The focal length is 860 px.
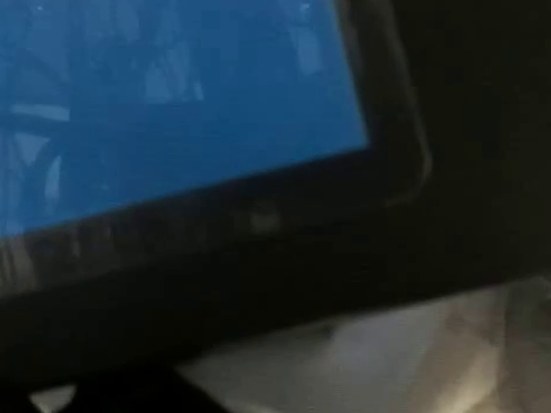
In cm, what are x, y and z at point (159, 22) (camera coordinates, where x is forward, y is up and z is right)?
(10.7, 2.3, -1.4)

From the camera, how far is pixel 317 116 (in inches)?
4.16

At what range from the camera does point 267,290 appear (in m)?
0.109

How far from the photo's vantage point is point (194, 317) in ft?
0.362

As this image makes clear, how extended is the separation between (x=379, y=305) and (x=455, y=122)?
25mm

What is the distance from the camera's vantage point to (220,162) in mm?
108

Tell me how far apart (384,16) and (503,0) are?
0.015 metres

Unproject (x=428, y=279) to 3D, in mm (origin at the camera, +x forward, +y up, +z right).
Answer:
(107, -9, 19)

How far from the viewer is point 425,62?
10.5cm

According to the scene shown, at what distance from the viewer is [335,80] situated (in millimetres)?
105

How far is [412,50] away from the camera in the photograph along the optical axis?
0.104 metres

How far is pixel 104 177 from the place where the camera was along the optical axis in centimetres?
10.9

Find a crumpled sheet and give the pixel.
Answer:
(507, 367)
